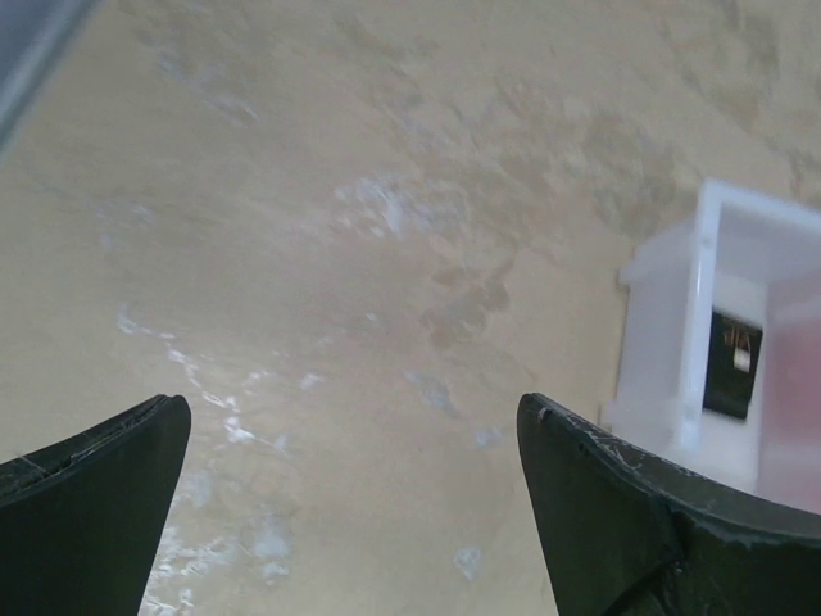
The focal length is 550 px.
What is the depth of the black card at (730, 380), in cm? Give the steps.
True span ≈ 6.1 cm
Edge pixels: (727, 414), (737, 321)
Span in the image = sqrt((737 - 727)^2 + (414 - 321)^2) = 94 px
Depth = focal length * true span / span in the image = 550 * 6.1 / 94 = 35.7 cm
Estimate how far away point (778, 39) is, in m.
0.41
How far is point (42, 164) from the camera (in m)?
0.32
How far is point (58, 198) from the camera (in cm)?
31.4
